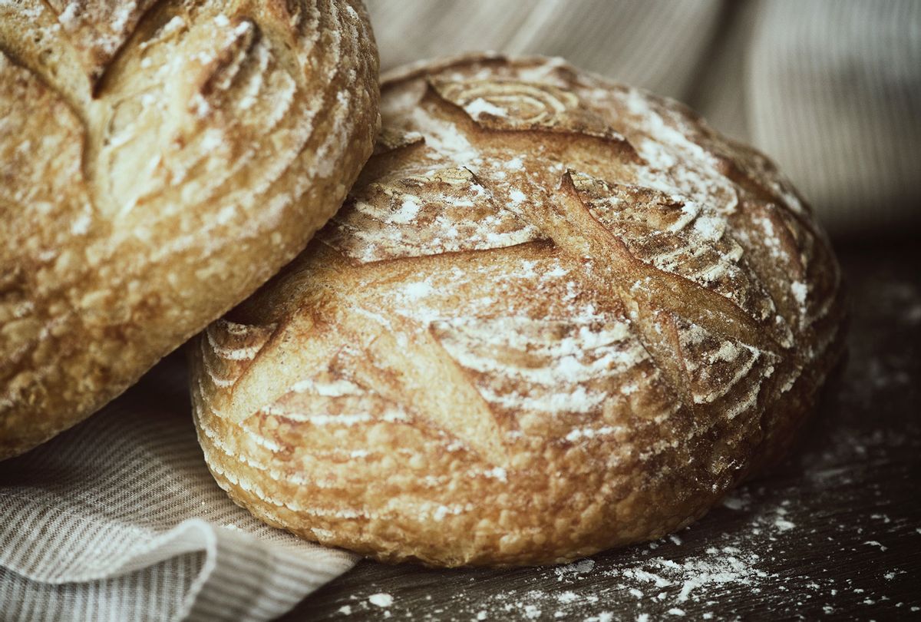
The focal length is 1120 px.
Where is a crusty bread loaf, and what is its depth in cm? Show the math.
Position in the image: (523, 328)
Edge pixels: (201, 438), (818, 226)
Size in pixels = sqrt((818 - 201)^2 + (438 - 226)^2) = 652 px
Real size ≈ 22.0 cm
Depth = focal length * real size / size in pixels = 1120 * 22.0 / 652 = 37.8 cm
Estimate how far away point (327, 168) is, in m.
0.366
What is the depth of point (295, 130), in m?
0.358
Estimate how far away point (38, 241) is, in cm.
34.4
